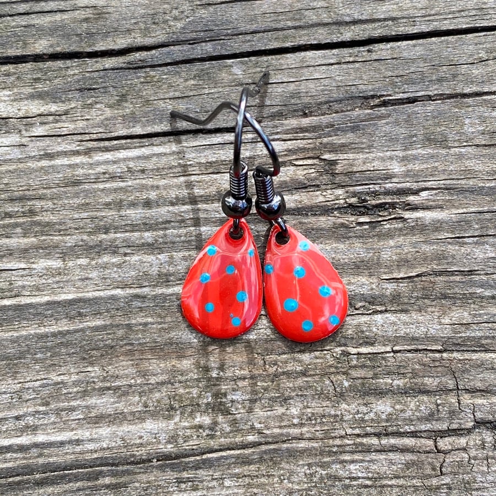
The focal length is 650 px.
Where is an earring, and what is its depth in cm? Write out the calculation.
Location: (227, 248)
Endpoints: (219, 337), (245, 87)
Apparent size = √((245 − 219)² + (337 − 87)²) = 251 px
True size ≈ 3.6 cm
Distance = focal length × true size ÷ apparent size = 650 × 3.6 ÷ 251 = 9.3 cm
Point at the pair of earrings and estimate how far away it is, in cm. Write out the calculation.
Location: (239, 261)
Endpoints: (224, 102), (285, 336)
Apparent size = √((285 − 224)² + (336 − 102)²) = 242 px
True size ≈ 3.4 cm
Distance = focal length × true size ÷ apparent size = 650 × 3.4 ÷ 242 = 9.1 cm
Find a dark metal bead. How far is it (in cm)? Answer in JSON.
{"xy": [236, 206], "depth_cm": 8.7}
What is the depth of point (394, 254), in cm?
9.6
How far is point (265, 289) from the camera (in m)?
0.094
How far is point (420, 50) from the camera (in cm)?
10.0
